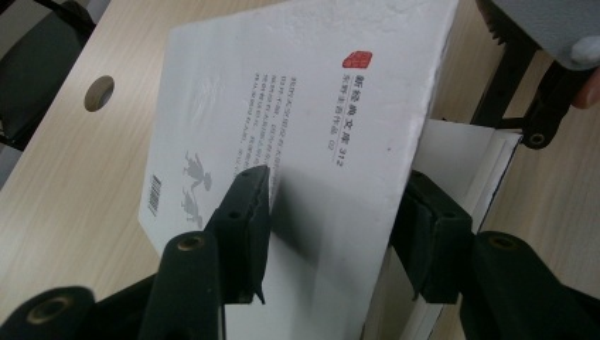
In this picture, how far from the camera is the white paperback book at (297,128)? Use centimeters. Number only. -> 11.0
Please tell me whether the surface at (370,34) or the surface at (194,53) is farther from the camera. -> surface at (194,53)
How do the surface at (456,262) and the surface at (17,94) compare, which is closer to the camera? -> surface at (456,262)
